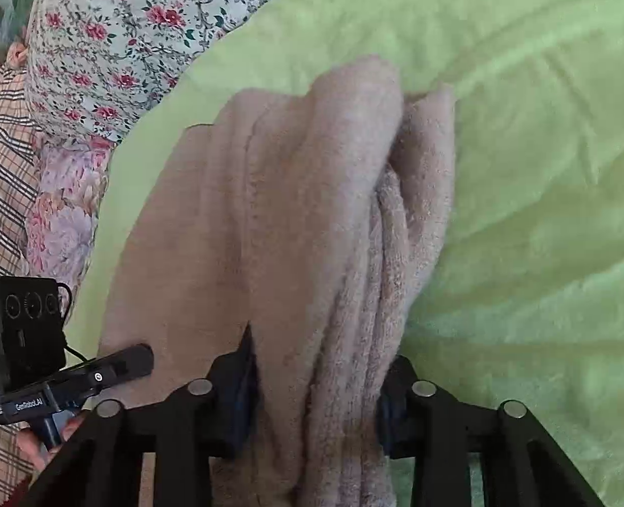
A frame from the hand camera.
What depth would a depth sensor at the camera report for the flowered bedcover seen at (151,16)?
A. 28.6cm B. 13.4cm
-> A
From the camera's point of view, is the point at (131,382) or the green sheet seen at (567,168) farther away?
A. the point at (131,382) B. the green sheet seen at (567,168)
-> A
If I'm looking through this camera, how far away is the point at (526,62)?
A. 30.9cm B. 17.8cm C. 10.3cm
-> C
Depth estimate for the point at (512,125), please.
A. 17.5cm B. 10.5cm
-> B
